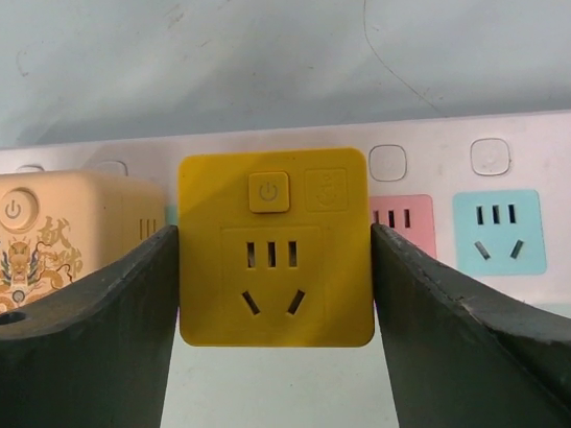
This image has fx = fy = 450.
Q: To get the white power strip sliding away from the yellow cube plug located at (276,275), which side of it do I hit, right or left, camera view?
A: left
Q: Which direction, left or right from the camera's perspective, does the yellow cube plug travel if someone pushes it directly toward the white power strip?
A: right
